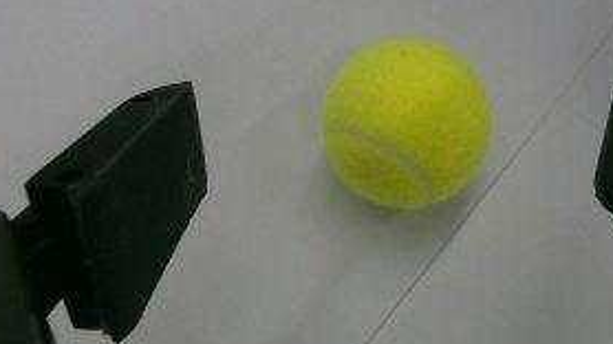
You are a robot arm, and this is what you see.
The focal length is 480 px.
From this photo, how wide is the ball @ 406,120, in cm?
Probably around 6.2 centimeters.
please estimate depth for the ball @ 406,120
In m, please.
0.163 meters.
